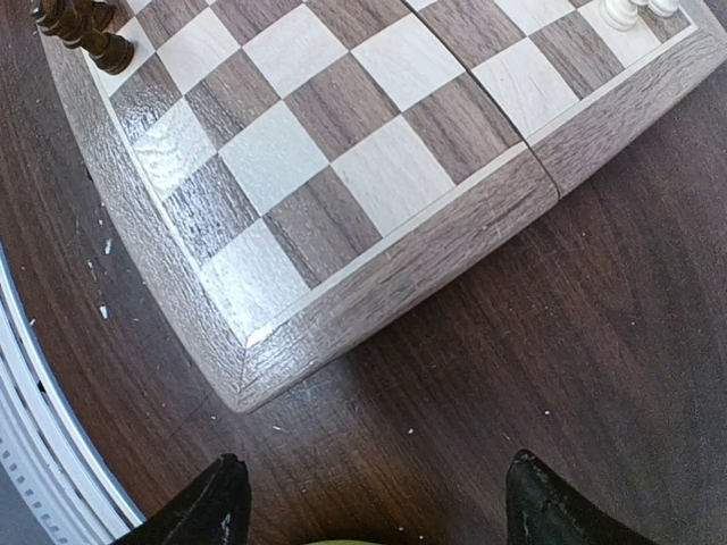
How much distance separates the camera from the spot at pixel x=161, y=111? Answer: 12.9 centimetres
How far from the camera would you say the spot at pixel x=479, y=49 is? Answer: 11.8 centimetres
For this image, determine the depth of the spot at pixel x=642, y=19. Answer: 11.0 centimetres
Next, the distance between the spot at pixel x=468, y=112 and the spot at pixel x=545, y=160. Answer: 3.1 centimetres
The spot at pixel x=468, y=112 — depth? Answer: 12.0 centimetres
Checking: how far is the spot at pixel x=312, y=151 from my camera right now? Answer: 12.5 centimetres
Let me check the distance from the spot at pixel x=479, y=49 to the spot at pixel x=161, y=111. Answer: 12.3 centimetres
